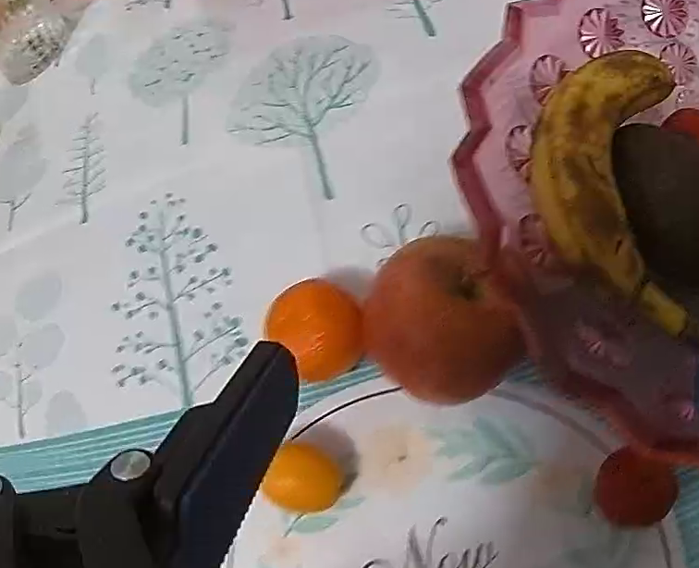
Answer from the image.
1. Would the mandarin at x=315, y=329 be more than 0.4 m from the camera in this shot? Answer yes or no.
No
2. Work out how far the apple at x=441, y=320 is from the camera's viewpoint. Reply in plain English.
Around 0.201 m.
3. Compute the depth of the spot at x=328, y=39 in camera coordinates. Reply in plain English.
0.346 m or so.
4. What's the as-the-crow-flies distance from the apple at x=441, y=320 to the mandarin at x=315, y=329? Reply in plain English.
It comes to 0.058 m.
5. Which one is more in the foreground, the smaller orange fruit at x=301, y=477 or the small red fruit at x=635, y=487? Reply in plain English.
The closer one is the small red fruit.
